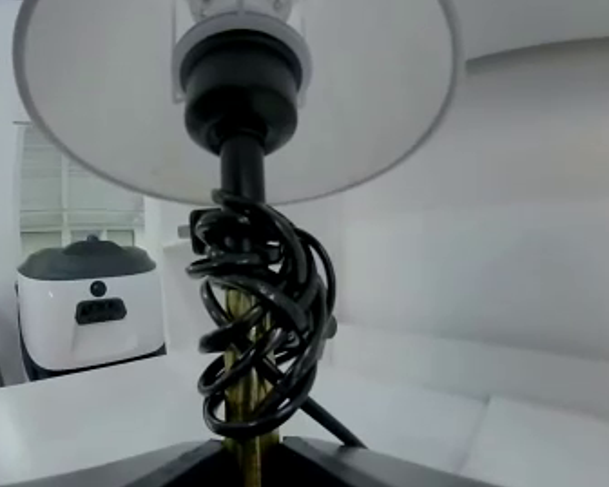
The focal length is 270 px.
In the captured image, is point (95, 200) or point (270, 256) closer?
point (270, 256)

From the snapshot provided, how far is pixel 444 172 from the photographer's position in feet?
1.409

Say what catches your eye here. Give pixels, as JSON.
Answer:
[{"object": "white shade", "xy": [383, 64]}]

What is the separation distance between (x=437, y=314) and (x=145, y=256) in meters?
0.972

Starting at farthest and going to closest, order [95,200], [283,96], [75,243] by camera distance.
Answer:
[95,200] > [75,243] > [283,96]

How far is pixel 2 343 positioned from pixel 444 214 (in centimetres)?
184.2

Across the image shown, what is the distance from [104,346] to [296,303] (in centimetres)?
94.6

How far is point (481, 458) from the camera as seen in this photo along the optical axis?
0.206 m

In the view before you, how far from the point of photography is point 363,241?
1.714 ft

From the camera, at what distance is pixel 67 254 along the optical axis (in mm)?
696

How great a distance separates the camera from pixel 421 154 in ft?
1.496

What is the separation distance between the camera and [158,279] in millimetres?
963

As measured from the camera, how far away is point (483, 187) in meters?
0.390

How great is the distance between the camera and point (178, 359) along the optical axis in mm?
504

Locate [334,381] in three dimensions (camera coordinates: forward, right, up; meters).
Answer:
(0.423, 0.057, -0.227)

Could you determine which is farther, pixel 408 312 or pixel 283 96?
pixel 408 312

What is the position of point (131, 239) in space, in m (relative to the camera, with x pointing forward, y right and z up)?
(4.859, -3.410, 0.214)

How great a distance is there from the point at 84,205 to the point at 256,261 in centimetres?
488.1
